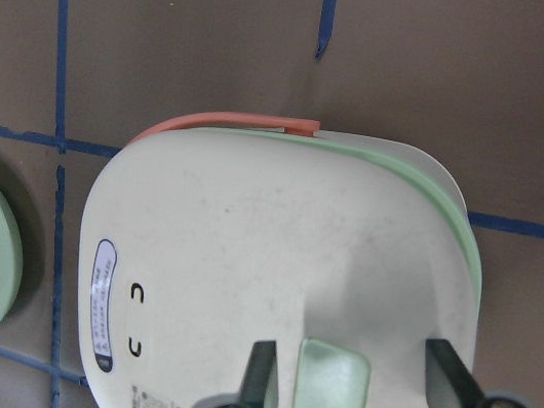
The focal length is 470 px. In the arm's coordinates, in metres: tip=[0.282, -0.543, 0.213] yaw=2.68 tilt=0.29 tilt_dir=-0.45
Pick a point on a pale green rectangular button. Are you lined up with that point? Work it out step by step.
Pale green rectangular button: pixel (331, 392)
Where the gripper would land: (367, 336)
Gap right in the picture ≈ -0.013 m
Gap up in the picture ≈ -0.022 m
Picture right, in the arm's axes = (cos(yaw), sin(yaw)) = (cos(2.68), sin(2.68)) = (-0.895, 0.445)
Picture up, in the arm's axes = (-sin(yaw), cos(yaw)) = (-0.445, -0.895)
Move = gap right × picture right + gap up × picture up = -0.013 × (-0.895, 0.445) + (-0.022) × (-0.445, -0.895) = (0.021, 0.014) m
Target = tip + move = (0.282, -0.543) + (0.021, 0.014) = (0.303, -0.529) m
Distance to move = √(0.021² + 0.014²) = 0.025 m
Lined up (within 0.02 m)? 0.025 ≥ 0.02, so no
